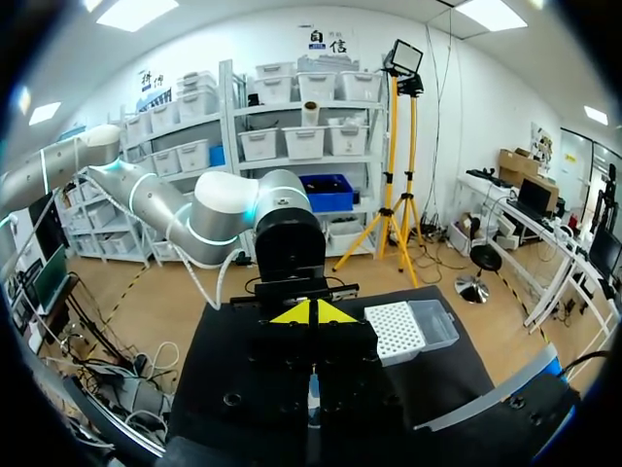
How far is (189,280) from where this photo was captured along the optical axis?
1.660 meters

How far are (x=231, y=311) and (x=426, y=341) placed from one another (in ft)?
1.602

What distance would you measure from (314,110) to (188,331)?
1758 millimetres

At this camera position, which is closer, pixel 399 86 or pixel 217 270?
pixel 399 86

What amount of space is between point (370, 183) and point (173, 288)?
2199mm

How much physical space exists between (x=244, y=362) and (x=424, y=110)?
7.941 ft

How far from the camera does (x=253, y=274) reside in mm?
1753

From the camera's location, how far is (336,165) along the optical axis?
6.541 ft

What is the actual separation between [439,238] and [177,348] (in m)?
2.799

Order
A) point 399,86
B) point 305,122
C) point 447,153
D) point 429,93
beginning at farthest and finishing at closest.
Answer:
point 447,153 → point 429,93 → point 399,86 → point 305,122

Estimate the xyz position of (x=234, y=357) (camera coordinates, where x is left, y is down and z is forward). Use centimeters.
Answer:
(18.0, 28.9, 36.6)

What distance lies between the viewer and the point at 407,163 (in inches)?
76.91

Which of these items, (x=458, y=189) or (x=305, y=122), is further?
(x=458, y=189)

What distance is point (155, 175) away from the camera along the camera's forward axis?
324 mm

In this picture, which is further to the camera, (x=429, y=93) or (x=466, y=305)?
(x=429, y=93)

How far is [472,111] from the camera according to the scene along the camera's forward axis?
1652 millimetres

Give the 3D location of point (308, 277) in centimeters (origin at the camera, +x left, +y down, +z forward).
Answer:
(0.7, 5.1, 20.6)

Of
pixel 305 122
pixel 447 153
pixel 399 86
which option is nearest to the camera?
pixel 305 122

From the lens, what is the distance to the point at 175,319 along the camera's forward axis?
4.078ft

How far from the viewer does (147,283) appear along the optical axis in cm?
156.9

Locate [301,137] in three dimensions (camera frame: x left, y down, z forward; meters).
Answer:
(0.091, -0.605, 1.281)

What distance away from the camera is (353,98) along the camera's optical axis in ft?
4.109

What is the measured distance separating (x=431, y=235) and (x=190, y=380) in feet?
8.376
